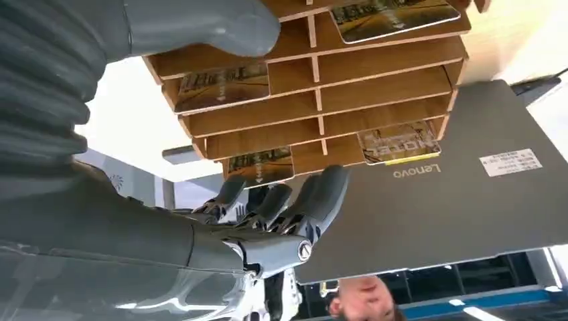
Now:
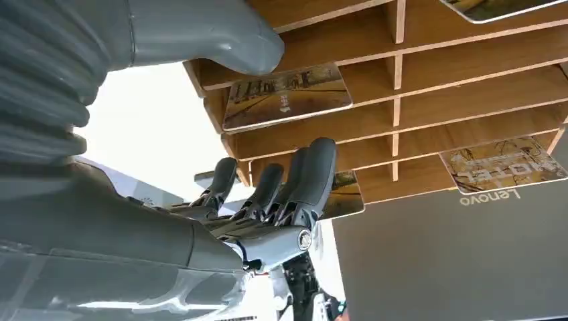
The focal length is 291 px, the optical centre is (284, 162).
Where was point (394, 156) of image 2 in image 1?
[321, 134]
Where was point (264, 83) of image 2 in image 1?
[209, 76]
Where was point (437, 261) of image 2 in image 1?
[370, 223]
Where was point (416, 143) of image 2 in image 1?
[339, 124]
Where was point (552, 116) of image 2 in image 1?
[440, 105]
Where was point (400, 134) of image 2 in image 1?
[324, 117]
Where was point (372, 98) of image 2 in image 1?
[297, 88]
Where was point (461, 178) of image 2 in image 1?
[368, 152]
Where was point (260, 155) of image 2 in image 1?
[211, 132]
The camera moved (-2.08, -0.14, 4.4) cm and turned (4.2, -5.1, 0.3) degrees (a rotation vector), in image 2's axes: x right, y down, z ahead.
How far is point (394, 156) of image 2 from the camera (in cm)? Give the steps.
Match in image 1: (321, 134)
Lens distortion: small
Corrected for the turn = (321, 134) rotated by (-4.2, 5.1, -0.3) degrees = (347, 155)
Shift in x = 347 - 394 = -47 px
Pixels from centre = 347 - 284 = 63 px
Depth = (focal length × move right - pixels from centre × move ahead) / shift = (291 × (-2.08) - 63 × 4.4) / (-47) = (-605.28 - 277.2) / (-47) = -882.48 / (-47) = 18.8 cm
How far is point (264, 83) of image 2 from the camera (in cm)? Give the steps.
Match in image 1: (209, 76)
Lens distortion: small
Corrected for the turn = (209, 76) rotated by (-4.2, 5.1, -0.3) degrees = (237, 100)
Shift in x = 237 - 264 = -27 px
Pixels from centre = 237 - 284 = -47 px
Depth = (focal length × move right - pixels from centre × move ahead) / shift = (291 × (-2.08) - (-47) × 4.4) / (-27) = (-605.28 - (-206.8)) / (-27) = -398.48 / (-27) = 14.8 cm
